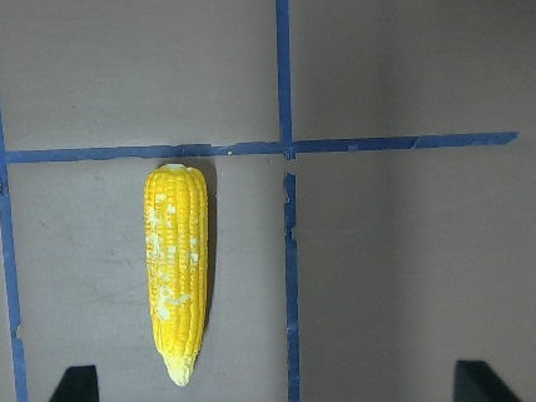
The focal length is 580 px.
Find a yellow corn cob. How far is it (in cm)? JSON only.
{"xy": [177, 204], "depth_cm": 43.4}
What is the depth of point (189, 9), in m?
0.461
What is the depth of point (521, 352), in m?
0.495
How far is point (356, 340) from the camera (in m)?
0.498
